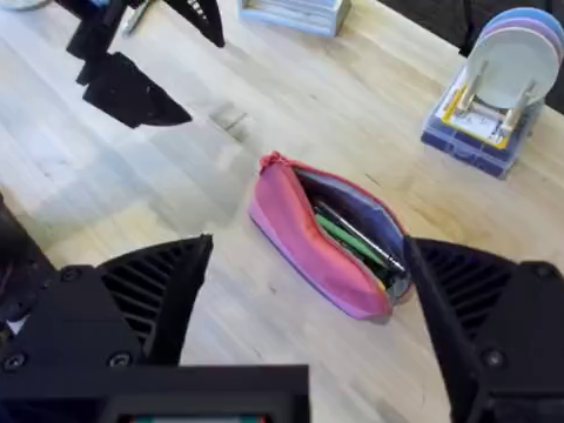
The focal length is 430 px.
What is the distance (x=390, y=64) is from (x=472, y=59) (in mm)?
163

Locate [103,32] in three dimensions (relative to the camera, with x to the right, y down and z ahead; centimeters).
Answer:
(-14.8, -15.0, 36.3)

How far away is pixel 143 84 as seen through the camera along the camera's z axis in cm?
38.9

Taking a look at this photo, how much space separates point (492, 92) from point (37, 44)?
737 mm

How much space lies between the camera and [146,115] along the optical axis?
1.288ft

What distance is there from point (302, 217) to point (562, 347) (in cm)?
38.2

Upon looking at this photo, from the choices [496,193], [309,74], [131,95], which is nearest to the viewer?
[131,95]

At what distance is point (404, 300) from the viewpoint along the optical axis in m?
0.514

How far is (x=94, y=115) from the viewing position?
663 millimetres

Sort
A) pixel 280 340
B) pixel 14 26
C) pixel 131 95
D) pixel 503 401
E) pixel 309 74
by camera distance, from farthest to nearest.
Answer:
pixel 14 26
pixel 309 74
pixel 280 340
pixel 131 95
pixel 503 401

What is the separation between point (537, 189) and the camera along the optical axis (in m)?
0.592

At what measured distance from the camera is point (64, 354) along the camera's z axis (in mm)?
114

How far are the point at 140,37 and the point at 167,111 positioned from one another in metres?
0.418

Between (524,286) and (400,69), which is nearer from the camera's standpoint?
(524,286)

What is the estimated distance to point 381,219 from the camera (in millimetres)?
467

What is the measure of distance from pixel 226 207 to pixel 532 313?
48.7 centimetres

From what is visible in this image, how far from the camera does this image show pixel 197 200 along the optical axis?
58.8 centimetres

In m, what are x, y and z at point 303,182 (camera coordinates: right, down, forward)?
(0.026, -0.034, 0.510)

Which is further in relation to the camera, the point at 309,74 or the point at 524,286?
the point at 309,74

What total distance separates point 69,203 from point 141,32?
1.157 feet

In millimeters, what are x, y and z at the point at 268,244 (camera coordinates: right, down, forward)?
(-17, 43, 553)

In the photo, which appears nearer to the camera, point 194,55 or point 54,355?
point 54,355

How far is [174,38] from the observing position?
0.753m
